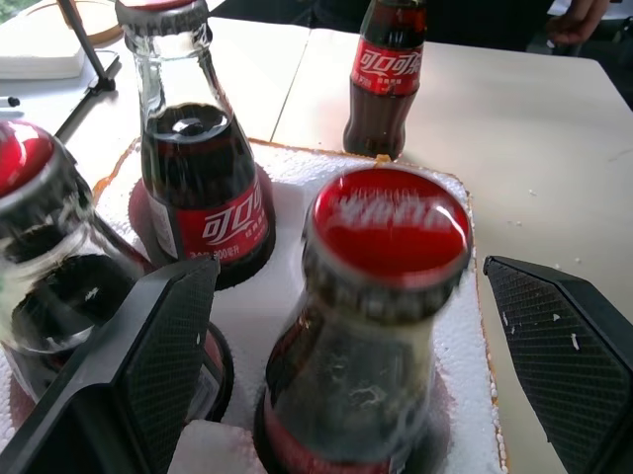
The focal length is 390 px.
- Find the depth of the front-middle bottle located at <381, 297>. Give it in cm. Return JSON.
- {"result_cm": 6.8}
- Find the depth of the point at <376, 309>. Give it in cm. Return JSON.
- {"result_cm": 6.9}
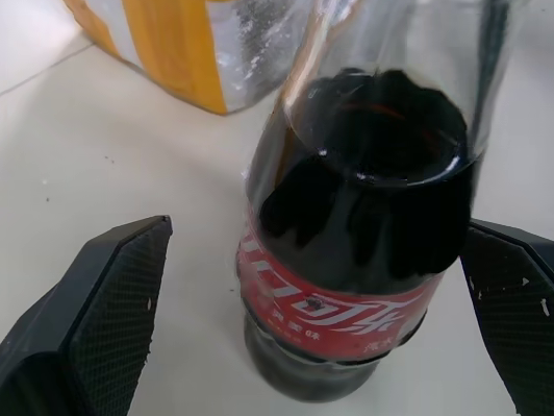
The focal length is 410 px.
- Find the depth of the point at <301, 247>. Give it in cm. Return JSON.
- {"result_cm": 8.0}
- Find the depth of the point at <356, 319>. Give it in cm. Return JSON.
- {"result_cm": 9.1}
